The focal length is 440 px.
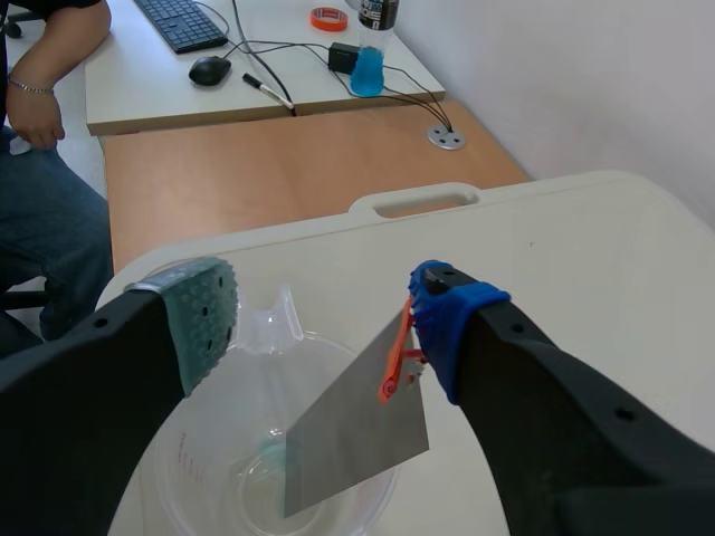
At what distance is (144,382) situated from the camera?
4.04 inches

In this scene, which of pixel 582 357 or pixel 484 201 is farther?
pixel 484 201

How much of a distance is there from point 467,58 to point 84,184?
2.704ft

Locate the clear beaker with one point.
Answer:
(180, 470)

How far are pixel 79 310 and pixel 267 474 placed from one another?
35.34 inches

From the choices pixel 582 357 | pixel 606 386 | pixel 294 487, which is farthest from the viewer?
pixel 582 357

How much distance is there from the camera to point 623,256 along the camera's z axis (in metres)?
0.384

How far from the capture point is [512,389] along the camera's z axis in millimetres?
92

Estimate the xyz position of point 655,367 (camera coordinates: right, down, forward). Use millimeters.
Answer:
(212, 75, 315)

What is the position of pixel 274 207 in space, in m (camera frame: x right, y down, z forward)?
(-0.139, -0.090, 0.677)

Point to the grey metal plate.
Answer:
(352, 437)

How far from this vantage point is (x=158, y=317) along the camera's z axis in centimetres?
10.5

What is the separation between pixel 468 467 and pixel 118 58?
3.126 ft

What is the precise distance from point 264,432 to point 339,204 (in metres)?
0.484

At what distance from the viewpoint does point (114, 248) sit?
59.5 centimetres

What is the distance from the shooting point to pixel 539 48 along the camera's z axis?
71.6 cm

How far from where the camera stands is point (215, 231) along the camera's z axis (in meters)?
0.631

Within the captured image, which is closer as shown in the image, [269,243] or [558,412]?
[558,412]

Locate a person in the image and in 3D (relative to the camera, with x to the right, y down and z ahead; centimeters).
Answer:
(45, 101), at (-56.0, -28.8, 75.6)

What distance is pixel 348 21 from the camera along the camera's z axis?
41.96 inches

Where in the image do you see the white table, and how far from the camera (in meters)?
(581, 247), 0.383 meters
